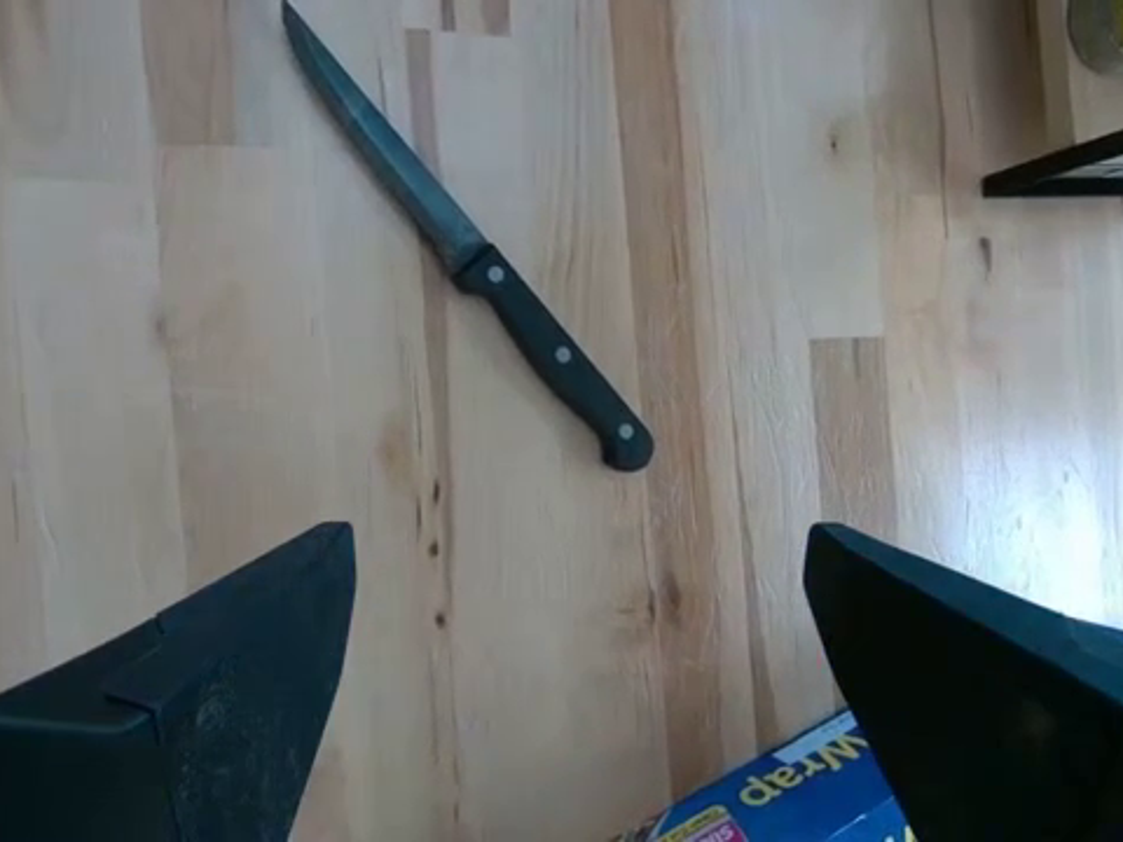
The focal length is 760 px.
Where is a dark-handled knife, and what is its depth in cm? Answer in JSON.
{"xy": [480, 270], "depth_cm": 28.0}
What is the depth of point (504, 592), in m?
0.292
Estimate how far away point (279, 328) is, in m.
0.267
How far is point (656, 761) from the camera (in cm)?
31.2
